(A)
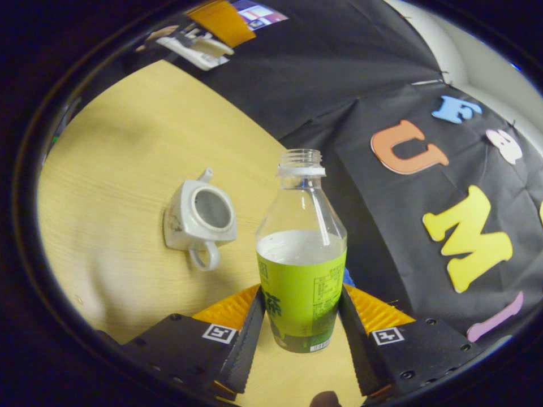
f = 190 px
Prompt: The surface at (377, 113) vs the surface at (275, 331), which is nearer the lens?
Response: surface at (275, 331)

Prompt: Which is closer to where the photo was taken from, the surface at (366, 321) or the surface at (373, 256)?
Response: surface at (366, 321)

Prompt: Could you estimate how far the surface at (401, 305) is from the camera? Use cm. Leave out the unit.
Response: 38.2

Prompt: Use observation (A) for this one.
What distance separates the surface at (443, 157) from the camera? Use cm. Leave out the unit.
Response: 47.4

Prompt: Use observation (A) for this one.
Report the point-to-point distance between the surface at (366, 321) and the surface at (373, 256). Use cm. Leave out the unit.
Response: 55.1

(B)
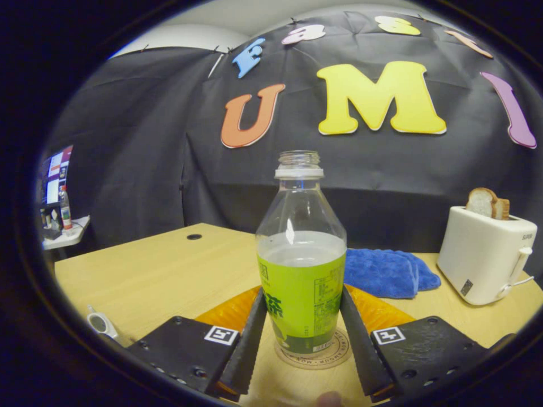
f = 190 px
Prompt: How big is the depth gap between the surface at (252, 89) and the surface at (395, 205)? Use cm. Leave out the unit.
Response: 31.1

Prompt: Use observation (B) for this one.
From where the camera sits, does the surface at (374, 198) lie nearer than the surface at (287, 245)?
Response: No.

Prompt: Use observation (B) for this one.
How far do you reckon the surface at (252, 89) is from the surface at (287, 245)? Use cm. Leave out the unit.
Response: 84.1

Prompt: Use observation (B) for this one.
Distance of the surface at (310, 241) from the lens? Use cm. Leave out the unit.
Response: 9.8

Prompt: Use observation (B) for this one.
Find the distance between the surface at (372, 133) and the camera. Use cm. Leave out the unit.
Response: 37.7

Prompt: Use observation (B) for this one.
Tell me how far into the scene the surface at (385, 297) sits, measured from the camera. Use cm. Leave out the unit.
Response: 22.4

